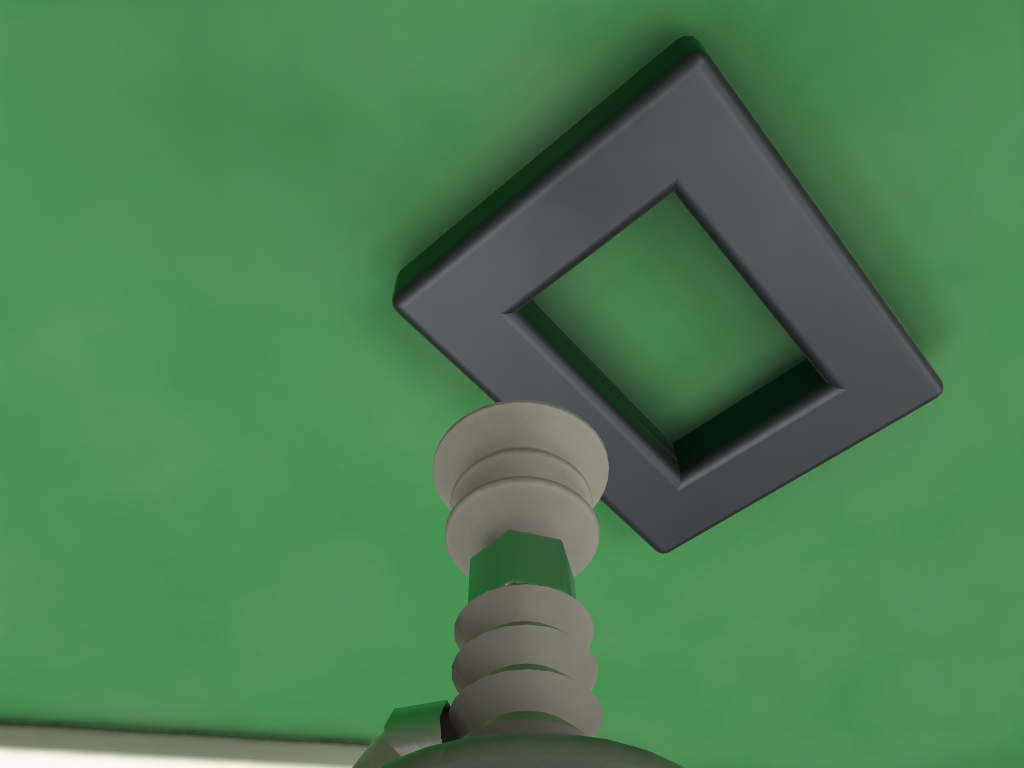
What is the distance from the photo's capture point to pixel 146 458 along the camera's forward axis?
0.23 metres

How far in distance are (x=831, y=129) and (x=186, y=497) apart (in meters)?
0.18

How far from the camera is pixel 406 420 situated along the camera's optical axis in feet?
0.72

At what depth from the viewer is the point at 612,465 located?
0.681 ft

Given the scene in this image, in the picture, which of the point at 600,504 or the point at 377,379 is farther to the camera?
the point at 600,504

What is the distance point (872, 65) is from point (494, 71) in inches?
2.92

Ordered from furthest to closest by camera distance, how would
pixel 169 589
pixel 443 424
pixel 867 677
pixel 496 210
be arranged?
pixel 867 677
pixel 169 589
pixel 443 424
pixel 496 210

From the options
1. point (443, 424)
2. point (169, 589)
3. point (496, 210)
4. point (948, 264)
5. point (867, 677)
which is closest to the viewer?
point (496, 210)

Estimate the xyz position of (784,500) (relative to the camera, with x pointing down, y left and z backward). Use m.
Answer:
(0.031, -0.073, -0.235)

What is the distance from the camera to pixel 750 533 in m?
0.24

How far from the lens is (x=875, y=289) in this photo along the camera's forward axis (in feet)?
0.60

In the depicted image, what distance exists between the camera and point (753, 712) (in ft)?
0.94

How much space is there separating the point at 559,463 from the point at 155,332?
13.0 centimetres

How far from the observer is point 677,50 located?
0.529 ft

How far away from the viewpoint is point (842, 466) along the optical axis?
22.9cm

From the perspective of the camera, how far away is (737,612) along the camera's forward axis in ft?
0.85

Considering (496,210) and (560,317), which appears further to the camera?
(560,317)

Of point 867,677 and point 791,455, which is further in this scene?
point 867,677

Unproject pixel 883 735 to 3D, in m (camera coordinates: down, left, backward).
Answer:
(0.119, -0.126, -0.295)

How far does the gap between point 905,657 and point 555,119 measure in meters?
0.20

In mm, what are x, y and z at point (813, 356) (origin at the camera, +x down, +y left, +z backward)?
(-6, -66, -191)

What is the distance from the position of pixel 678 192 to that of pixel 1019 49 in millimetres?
72

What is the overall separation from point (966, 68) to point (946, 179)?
2.3 centimetres
